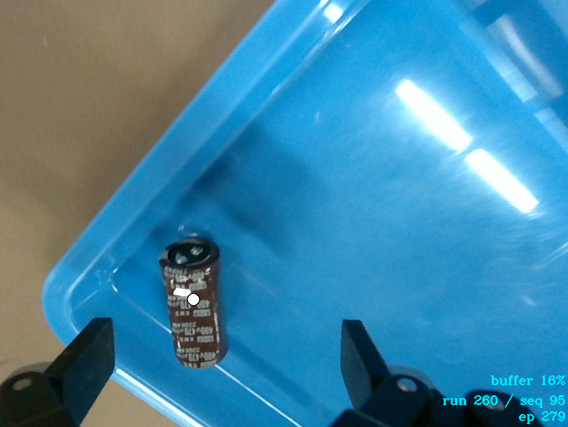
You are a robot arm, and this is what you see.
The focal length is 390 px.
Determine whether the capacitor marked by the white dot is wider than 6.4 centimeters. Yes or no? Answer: No.
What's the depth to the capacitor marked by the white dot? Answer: 19.1 centimeters.
